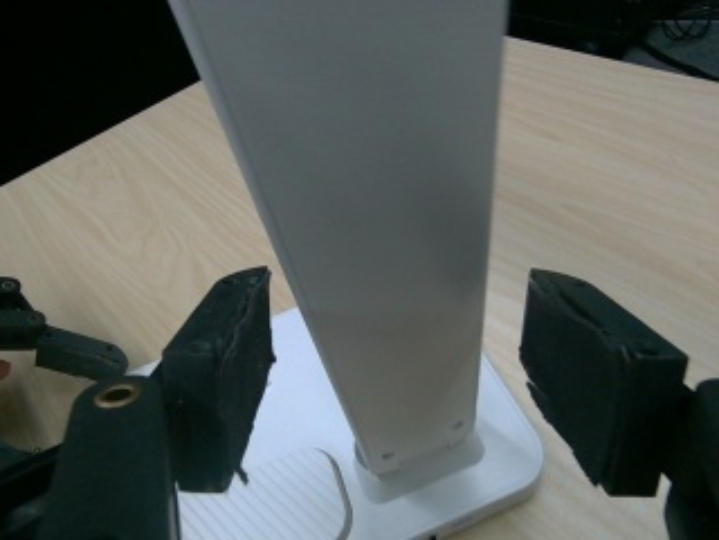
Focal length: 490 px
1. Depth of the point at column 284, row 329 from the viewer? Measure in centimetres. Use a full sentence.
Relative to the camera, the point at column 284, row 329 sits at a depth of 24.0 centimetres.
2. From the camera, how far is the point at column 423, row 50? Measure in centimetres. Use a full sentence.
The depth at the point at column 423, row 50 is 7.8 centimetres.
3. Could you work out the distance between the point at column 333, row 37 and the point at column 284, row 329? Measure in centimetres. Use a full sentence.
Measured point to point, the point at column 333, row 37 and the point at column 284, row 329 are 18.2 centimetres apart.
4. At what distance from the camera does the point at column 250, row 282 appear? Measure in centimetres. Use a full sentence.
From where the picture was taken, the point at column 250, row 282 is about 8.7 centimetres away.
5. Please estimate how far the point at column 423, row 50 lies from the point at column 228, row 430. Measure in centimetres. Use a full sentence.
Going straight from the point at column 423, row 50 to the point at column 228, row 430 covers 6.5 centimetres.
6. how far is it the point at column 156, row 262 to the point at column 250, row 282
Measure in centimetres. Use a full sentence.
The direct distance between the point at column 156, row 262 and the point at column 250, row 282 works out to 25.2 centimetres.
